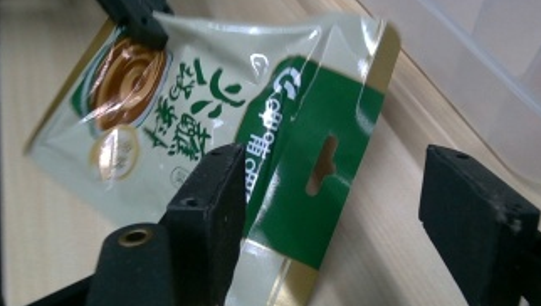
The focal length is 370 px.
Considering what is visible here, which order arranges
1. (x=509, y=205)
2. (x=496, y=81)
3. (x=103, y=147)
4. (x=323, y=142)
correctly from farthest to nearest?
1. (x=103, y=147)
2. (x=323, y=142)
3. (x=496, y=81)
4. (x=509, y=205)

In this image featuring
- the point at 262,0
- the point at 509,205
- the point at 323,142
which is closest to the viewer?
the point at 509,205

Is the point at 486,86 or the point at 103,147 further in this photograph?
the point at 103,147

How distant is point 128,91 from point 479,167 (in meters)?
0.171

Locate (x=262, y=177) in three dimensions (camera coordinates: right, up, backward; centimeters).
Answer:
(-0.3, -0.9, -14.2)

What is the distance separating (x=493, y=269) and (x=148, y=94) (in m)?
0.168

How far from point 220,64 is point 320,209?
77 mm

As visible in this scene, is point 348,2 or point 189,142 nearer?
point 189,142

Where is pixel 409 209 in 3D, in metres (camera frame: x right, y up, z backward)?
(0.057, -0.023, -0.147)

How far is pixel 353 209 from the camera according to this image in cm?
15.3

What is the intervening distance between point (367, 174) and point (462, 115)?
0.051 m

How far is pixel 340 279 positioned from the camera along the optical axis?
0.463 ft

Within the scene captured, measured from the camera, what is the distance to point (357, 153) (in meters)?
0.137

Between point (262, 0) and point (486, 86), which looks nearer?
point (486, 86)

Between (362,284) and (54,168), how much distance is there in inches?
6.63

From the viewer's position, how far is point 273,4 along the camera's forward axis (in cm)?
23.0

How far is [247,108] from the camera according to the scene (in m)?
0.152

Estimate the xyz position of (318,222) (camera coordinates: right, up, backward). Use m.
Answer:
(0.018, -0.026, -0.137)

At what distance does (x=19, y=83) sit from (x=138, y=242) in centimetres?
23.8

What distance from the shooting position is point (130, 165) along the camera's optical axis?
0.626ft

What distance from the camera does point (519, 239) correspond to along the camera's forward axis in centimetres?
6.3

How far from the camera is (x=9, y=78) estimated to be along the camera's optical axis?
0.825ft

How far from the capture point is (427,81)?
0.577 ft
